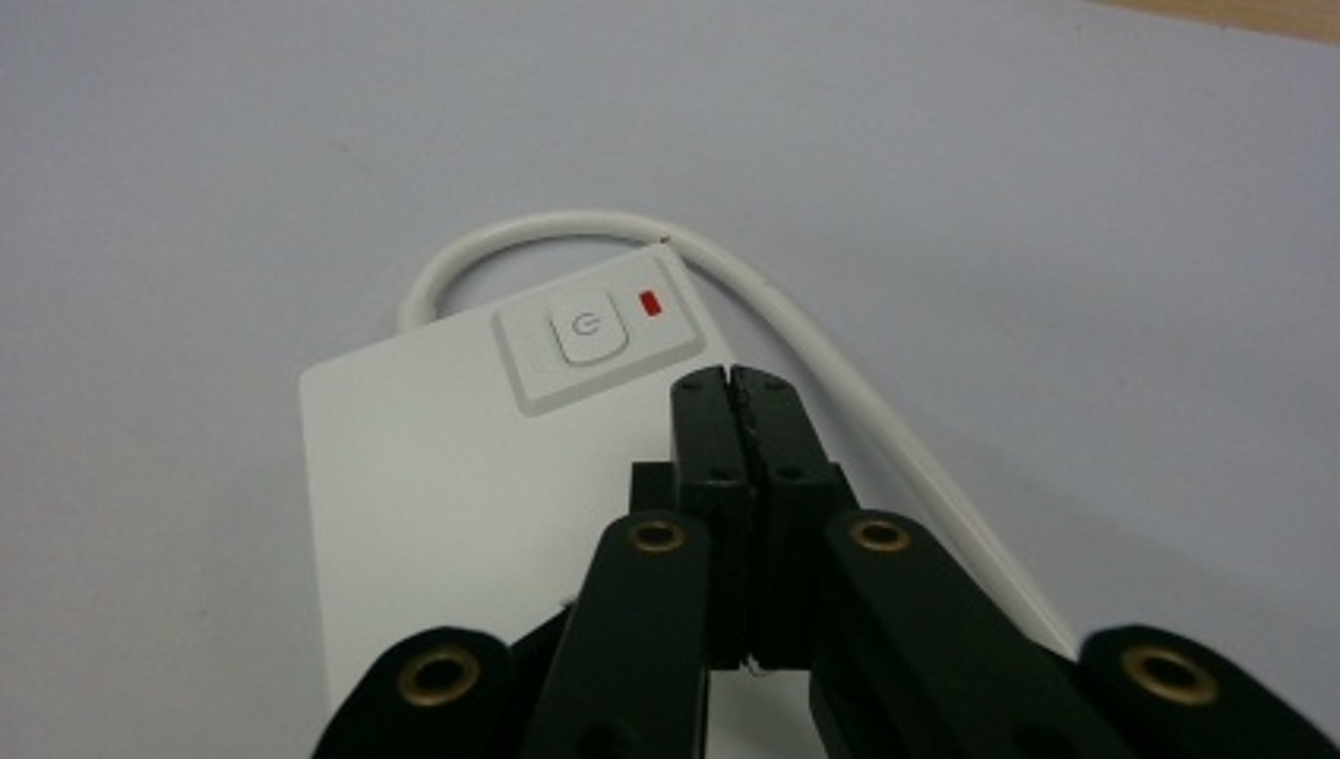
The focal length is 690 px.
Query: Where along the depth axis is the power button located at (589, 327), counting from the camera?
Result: 13.9cm
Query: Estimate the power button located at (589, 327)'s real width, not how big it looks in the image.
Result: 1.3cm
